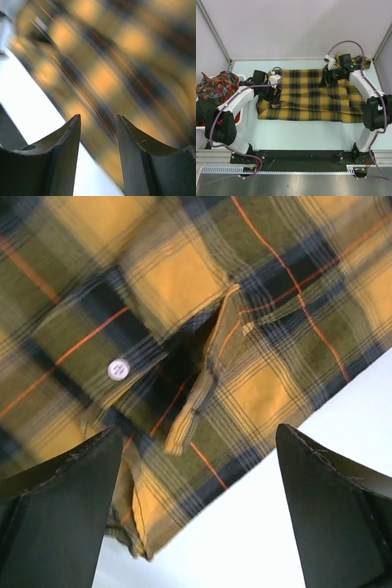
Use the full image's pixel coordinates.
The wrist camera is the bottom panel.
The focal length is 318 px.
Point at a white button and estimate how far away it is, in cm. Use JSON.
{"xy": [118, 369], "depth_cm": 20.4}
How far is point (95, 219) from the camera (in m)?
0.20
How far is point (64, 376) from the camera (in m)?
0.22
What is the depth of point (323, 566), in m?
0.09
